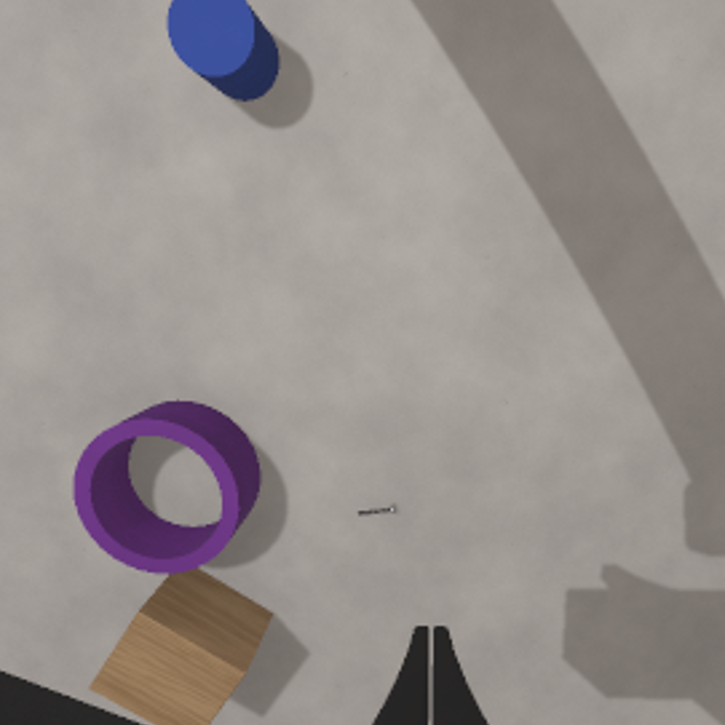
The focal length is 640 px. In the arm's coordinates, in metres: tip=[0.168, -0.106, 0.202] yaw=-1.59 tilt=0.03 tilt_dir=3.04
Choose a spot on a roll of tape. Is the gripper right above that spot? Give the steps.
Roll of tape: at (135, 520)
Going straight down, the gripper lands at: (433, 412)
Error right in the picture ≈ -0.188 m
Error up in the picture ≈ -0.067 m
Picture right, in the arm's axes = (cos(yaw), sin(yaw)) = (cos(-1.59), sin(-1.59)) = (-0.019, -1.000)
Picture up, in the arm's axes = (-sin(yaw), cos(yaw)) = (1.000, -0.019)
Move = error right * picture right + error up * picture up = -0.188 * (-0.019, -1.000) + (-0.067) * (1.000, -0.019) = (-0.063, 0.189) m
Target = tip + move = (0.168, -0.106) + (-0.063, 0.189) = (0.105, 0.083) m
Length of the move = sqrt((-0.063)^2 + 0.189^2) = 0.199 m
Lined up (within 0.02 m)? 0.199 >= 0.02, so no
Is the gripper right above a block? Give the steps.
Block: at (183, 654)
Going straight down, the gripper lands at: (433, 412)
Error right in the picture ≈ -0.145 m
Error up in the picture ≈ -0.130 m
Picture right, in the arm's axes = (cos(yaw), sin(yaw)) = (cos(-1.59), sin(-1.59)) = (-0.019, -1.000)
Picture up, in the arm's axes = (-sin(yaw), cos(yaw)) = (1.000, -0.019)
Move = error right * picture right + error up * picture up = -0.145 * (-0.019, -1.000) + (-0.130) * (1.000, -0.019) = (-0.127, 0.147) m
Target = tip + move = (0.168, -0.106) + (-0.127, 0.147) = (0.041, 0.041) m
Length of the move = sqrt((-0.127)^2 + 0.147^2) = 0.194 m
Lined up (within 0.02 m)? 0.194 >= 0.02, so no
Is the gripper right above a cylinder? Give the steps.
Cylinder: at (223, 38)
Going straight down, the gripper lands at: (433, 412)
Error right in the picture ≈ -0.102 m
Error up in the picture ≈ 0.194 m
Picture right, in the arm's axes = (cos(yaw), sin(yaw)) = (cos(-1.59), sin(-1.59)) = (-0.019, -1.000)
Picture up, in the arm's axes = (-sin(yaw), cos(yaw)) = (1.000, -0.019)
Move = error right * picture right + error up * picture up = -0.102 * (-0.019, -1.000) + 0.194 * (1.000, -0.019) = (0.196, 0.098) m
Target = tip + move = (0.168, -0.106) + (0.196, 0.098) = (0.364, -0.008) m
Length of the move = sqrt(0.196^2 + 0.098^2) = 0.219 m
Lined up (within 0.02 m)? 0.219 >= 0.02, so no
